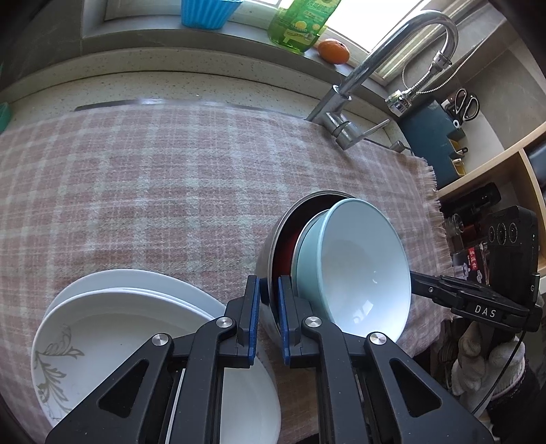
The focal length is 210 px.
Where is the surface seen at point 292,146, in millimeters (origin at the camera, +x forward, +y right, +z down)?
(268, 32, -109)

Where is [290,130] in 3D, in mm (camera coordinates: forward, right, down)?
(279, 31, -139)

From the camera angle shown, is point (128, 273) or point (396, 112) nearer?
point (128, 273)

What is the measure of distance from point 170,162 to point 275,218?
0.402 ft

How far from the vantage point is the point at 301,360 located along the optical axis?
0.214ft

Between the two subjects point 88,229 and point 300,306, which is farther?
point 88,229

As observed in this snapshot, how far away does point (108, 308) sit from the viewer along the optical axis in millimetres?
92

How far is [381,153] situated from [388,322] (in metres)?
0.38

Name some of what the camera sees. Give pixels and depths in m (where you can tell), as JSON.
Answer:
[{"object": "pale blue bowl", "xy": [358, 266], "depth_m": 0.160}, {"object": "dark red bowl", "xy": [285, 249], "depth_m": 0.134}, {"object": "blue cup", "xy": [208, 13]}, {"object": "steel bowl", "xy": [264, 259], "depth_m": 0.130}, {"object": "chrome faucet", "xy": [375, 57]}, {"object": "checked cloth", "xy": [136, 170], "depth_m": 0.169}]

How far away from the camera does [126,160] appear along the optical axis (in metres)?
0.17

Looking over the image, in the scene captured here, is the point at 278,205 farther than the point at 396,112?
No

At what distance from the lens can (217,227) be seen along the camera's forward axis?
0.19m

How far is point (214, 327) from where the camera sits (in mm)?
75

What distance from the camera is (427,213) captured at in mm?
415

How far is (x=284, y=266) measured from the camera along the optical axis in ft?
0.42

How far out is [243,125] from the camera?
0.808 feet

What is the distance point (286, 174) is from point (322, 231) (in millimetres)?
146

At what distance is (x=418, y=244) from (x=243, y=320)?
401 mm
